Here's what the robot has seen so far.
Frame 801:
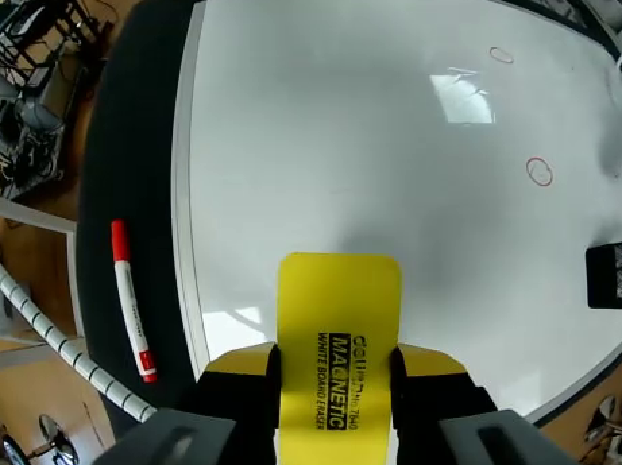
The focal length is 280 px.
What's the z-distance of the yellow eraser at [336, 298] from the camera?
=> Roughly 4.2 in
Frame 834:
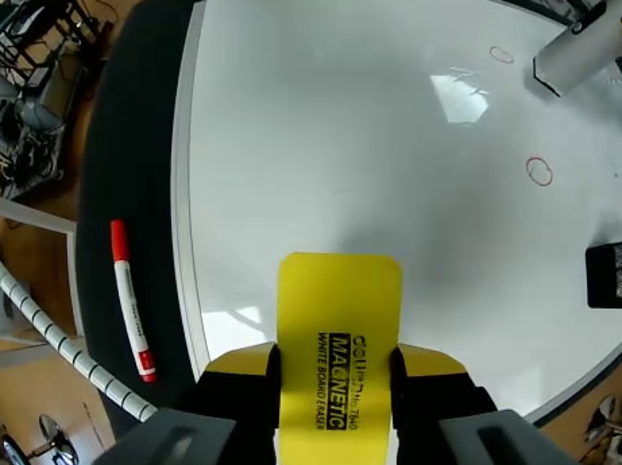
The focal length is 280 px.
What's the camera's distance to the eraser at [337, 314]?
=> Roughly 4.2 in
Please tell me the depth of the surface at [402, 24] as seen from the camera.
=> Roughly 9.9 in
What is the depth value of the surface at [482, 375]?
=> Roughly 7.7 in
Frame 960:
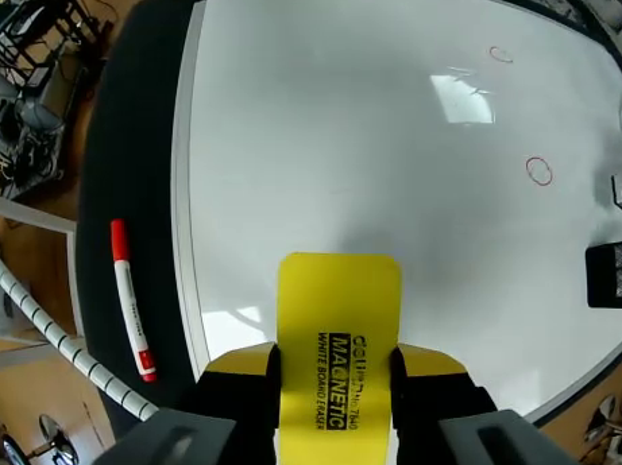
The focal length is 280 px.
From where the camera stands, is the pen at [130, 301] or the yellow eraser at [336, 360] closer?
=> The yellow eraser
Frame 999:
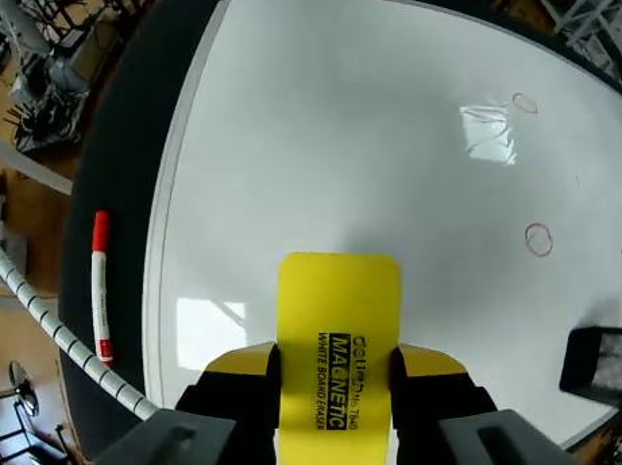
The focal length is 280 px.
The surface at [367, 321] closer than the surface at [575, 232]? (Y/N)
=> Y
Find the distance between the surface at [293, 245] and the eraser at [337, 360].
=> Roughly 4.7 in
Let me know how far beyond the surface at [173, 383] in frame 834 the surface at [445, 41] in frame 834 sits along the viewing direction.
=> Roughly 1.9 in
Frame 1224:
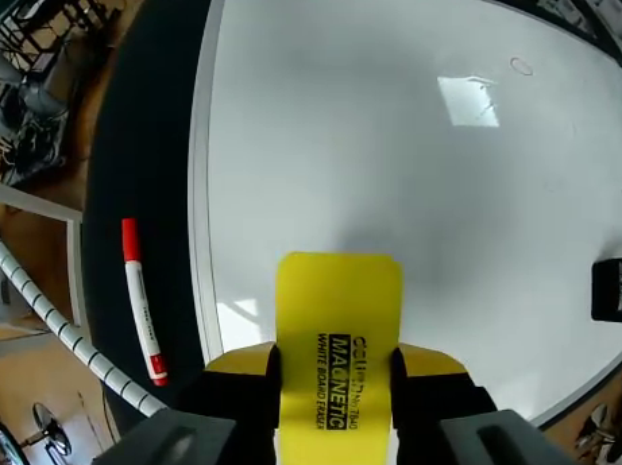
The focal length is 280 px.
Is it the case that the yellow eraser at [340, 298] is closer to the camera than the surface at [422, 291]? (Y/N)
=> Y
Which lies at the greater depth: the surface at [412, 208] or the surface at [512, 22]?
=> The surface at [512, 22]
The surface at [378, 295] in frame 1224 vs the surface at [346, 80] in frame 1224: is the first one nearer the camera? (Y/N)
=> Y
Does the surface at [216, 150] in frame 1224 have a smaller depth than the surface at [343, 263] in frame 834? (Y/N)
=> N
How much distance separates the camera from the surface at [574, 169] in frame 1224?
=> Roughly 8.8 in
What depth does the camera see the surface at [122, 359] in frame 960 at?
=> Roughly 8.1 in
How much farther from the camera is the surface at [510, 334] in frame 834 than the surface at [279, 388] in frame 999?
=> 3.9 in
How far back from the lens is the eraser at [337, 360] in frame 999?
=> Roughly 4.0 in
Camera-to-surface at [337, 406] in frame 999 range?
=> Roughly 4.0 in
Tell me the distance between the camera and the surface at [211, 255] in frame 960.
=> Roughly 8.4 in
